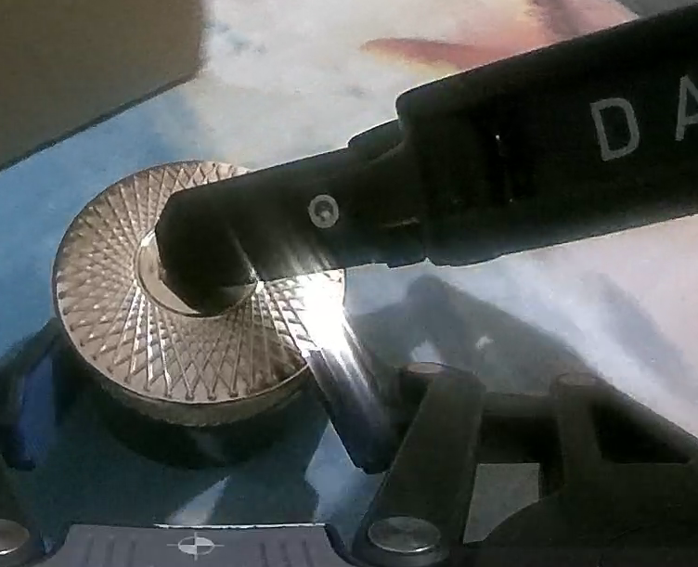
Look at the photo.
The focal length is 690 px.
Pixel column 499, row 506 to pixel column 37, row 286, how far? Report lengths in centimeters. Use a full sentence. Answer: Between pixel column 499, row 506 and pixel column 37, row 286, the distance is 12.8 cm.
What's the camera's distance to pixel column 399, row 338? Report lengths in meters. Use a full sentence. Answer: From the viewpoint of this photo, pixel column 399, row 338 is 0.181 m away.
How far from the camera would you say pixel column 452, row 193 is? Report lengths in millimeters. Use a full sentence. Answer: In camera coordinates, pixel column 452, row 193 has a depth of 70 mm.
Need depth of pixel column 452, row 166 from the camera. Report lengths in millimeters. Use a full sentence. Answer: The distance from the camera to pixel column 452, row 166 is 69 mm.
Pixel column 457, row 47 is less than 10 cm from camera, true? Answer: no
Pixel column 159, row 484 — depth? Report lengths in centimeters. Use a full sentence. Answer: From the lens, pixel column 159, row 484 is about 14.8 cm away.
